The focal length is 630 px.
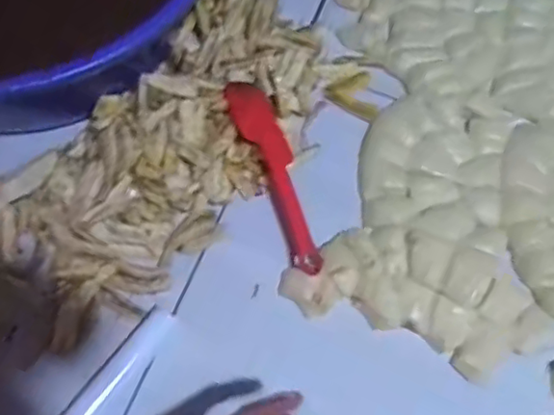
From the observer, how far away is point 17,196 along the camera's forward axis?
55.5cm

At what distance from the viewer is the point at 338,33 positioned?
679 millimetres

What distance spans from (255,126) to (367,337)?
22.0cm

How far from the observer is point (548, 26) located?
0.679 meters

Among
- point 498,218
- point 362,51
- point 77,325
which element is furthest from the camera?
point 362,51

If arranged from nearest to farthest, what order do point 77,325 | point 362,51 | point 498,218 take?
point 77,325 < point 498,218 < point 362,51

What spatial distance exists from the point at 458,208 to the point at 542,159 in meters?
0.105

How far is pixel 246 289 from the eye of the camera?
0.574m

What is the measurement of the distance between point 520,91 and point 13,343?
1.782ft

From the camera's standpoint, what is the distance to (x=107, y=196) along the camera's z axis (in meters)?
0.542

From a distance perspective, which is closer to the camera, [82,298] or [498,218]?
[82,298]

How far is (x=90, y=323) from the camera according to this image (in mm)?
534

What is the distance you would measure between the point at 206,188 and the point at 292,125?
113mm

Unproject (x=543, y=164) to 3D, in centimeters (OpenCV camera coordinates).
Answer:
(26.1, -4.3, 61.0)

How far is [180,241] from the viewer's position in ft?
1.859

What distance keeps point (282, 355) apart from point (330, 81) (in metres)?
0.281

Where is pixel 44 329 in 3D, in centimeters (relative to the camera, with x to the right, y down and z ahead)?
(-19.6, 10.3, 52.9)

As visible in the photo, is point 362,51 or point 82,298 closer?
point 82,298

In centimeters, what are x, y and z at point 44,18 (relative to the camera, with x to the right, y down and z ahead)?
(-24.8, -20.2, 66.9)

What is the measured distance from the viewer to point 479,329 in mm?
543

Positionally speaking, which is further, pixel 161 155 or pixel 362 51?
pixel 362 51

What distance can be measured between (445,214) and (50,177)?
361 mm

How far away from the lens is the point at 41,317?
1.749ft
